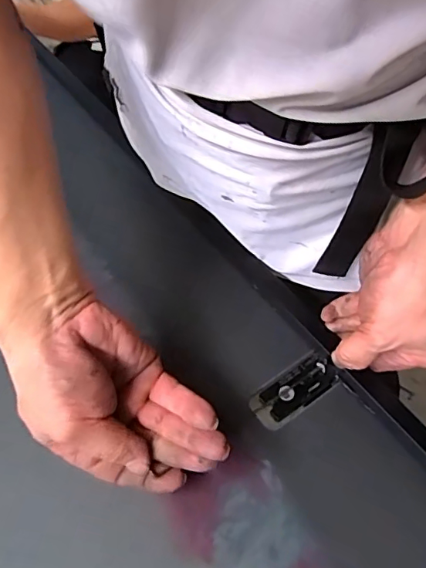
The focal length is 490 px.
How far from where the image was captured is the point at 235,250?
1.531ft

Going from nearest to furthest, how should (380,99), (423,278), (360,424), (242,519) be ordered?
(380,99)
(423,278)
(242,519)
(360,424)

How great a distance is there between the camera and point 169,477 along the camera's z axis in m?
0.337

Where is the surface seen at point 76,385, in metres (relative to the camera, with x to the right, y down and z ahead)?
(-0.081, 0.061, 0.300)

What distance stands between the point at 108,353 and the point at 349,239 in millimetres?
205

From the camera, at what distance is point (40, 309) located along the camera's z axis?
31.0 cm

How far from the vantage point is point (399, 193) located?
1.050 ft

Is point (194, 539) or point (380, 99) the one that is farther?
point (194, 539)

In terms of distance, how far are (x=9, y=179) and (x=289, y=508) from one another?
0.284 metres

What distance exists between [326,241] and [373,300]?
10.0 centimetres

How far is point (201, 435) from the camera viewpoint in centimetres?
31.6

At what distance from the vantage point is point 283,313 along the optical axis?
43.5 centimetres

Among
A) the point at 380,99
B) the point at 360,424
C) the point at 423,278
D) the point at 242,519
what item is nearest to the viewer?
the point at 380,99

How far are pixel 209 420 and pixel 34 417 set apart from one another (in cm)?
11.0

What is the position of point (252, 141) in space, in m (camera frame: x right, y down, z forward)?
(0.027, -0.095, 0.323)

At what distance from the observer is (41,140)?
12.16 inches

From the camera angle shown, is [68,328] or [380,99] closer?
[380,99]

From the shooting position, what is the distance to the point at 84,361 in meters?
0.307

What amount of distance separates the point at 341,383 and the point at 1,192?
11.11 inches

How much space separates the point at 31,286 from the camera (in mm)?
308

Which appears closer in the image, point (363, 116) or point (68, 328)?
point (363, 116)

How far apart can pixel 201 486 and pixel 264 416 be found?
0.069 m

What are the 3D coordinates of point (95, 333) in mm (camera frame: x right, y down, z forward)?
(-75, 32, 321)
